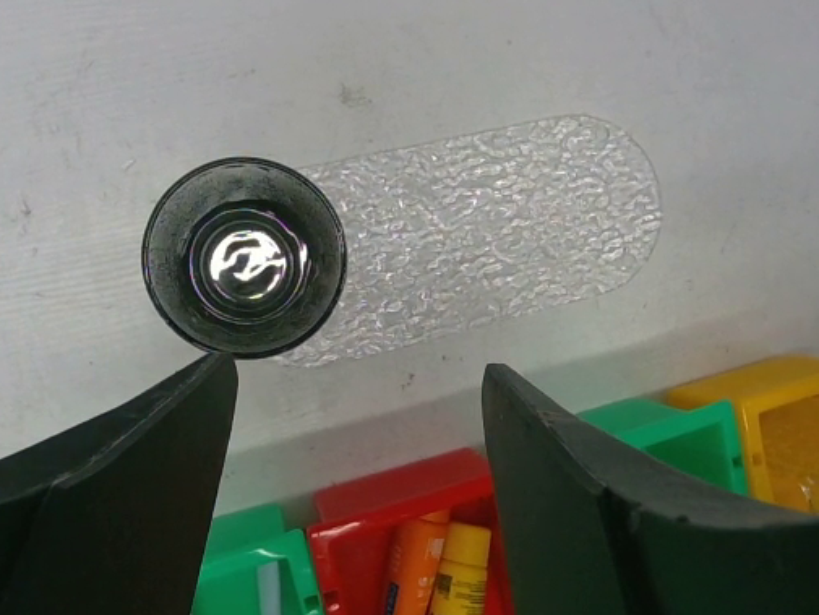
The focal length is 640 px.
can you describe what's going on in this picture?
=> a dark see-through cup sits on a pale surface, partly over a clear textured strip with rounded ends. green, red and yellow bins line the bottom and right, and the red one holds orange and yellow tube-like items. two dark gripper fingers reach in from the bottom.
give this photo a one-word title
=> glassware
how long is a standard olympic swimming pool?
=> 50 metres
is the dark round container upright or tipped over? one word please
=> upright
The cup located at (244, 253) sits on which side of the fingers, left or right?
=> left
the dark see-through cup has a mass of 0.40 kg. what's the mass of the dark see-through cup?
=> its mass is 0.40 kg.
